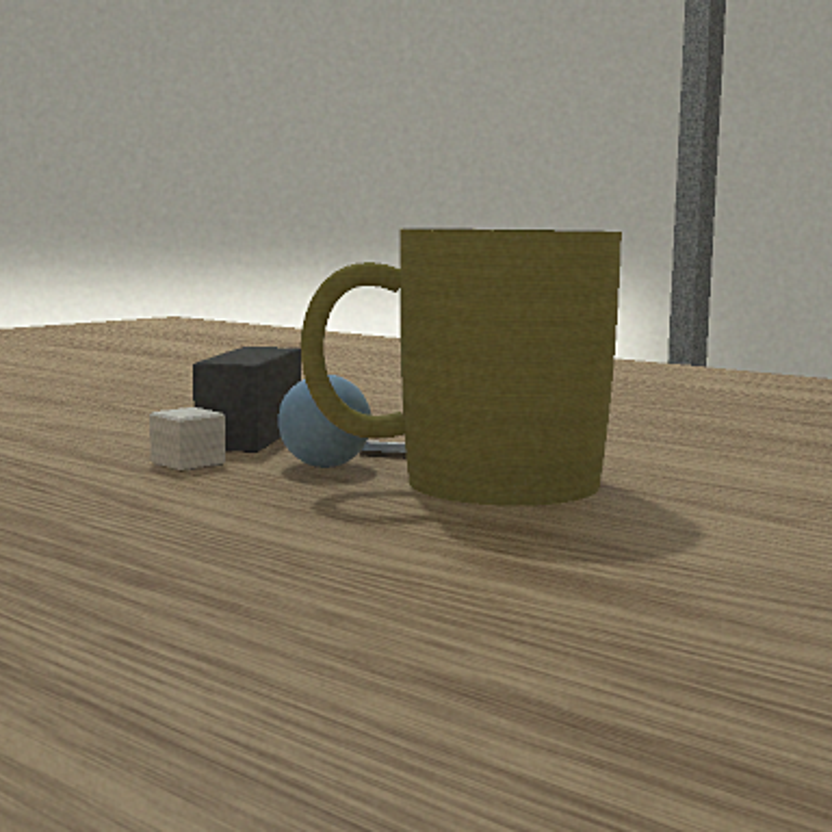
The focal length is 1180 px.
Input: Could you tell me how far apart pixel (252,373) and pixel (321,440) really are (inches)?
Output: 2.6
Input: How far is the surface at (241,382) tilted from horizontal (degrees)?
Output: 90
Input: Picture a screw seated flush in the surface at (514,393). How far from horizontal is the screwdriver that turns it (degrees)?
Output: 3
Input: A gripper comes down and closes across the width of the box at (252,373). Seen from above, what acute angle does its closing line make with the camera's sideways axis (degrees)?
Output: 10
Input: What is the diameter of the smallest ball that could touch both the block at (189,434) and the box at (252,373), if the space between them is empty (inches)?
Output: 0.6
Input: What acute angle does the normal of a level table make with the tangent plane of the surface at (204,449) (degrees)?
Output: 0
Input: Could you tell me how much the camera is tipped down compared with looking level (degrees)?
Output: 10
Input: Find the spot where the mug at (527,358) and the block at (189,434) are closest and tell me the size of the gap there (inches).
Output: 2.3
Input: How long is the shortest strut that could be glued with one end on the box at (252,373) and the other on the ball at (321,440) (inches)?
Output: 1.0
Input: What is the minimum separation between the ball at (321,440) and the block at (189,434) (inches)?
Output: 1.0
